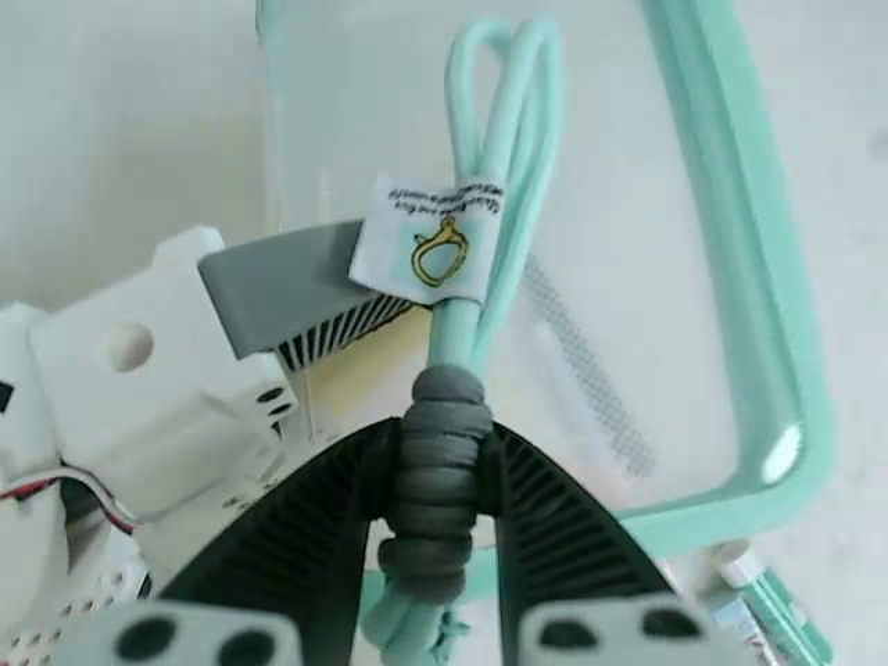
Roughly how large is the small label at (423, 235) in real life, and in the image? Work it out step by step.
Physical size ≈ 3.2 cm
Opposite edges: (364, 223), (494, 250)
Apparent size = sqrt((494 - 364)^2 + (250 - 223)^2) = 133 px
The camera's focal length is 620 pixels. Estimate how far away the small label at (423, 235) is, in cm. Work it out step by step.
Distance = focal length * physical size / apparent size = 620 * 3.2 / 133 = 14.9 cm
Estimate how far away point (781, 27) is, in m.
0.331
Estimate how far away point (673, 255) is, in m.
0.317
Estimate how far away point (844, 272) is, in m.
0.318
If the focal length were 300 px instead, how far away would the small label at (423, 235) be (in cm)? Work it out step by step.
Distance = focal length * physical size / apparent size = 300 * 3.2 / 133 = 7.2 cm
